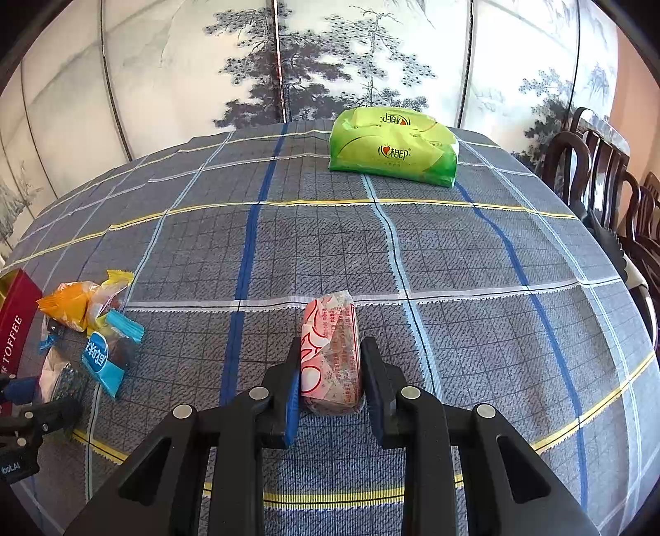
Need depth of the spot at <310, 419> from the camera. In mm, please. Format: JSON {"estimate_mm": 106}
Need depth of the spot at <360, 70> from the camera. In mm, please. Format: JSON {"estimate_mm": 443}
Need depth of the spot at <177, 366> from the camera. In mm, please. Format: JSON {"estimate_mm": 121}
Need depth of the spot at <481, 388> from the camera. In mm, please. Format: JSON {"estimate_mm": 110}
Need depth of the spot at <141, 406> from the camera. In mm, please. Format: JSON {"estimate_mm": 103}
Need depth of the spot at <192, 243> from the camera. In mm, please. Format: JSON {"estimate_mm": 189}
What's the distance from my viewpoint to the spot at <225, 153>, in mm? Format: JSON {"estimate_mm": 318}
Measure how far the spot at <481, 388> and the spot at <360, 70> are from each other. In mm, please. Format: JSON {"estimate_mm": 642}
